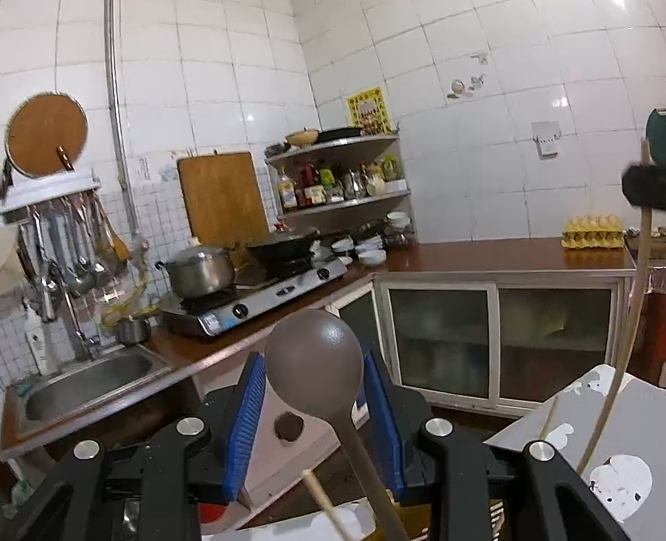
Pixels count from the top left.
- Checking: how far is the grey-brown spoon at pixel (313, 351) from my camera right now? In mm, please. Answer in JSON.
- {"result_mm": 119}
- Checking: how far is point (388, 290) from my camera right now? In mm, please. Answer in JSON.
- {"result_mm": 1529}
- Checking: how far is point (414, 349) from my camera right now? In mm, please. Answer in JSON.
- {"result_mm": 1569}
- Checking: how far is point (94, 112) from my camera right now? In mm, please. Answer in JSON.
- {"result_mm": 1122}
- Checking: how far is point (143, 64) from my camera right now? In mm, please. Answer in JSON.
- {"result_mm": 1272}
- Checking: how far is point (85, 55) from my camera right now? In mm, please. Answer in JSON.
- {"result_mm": 1042}
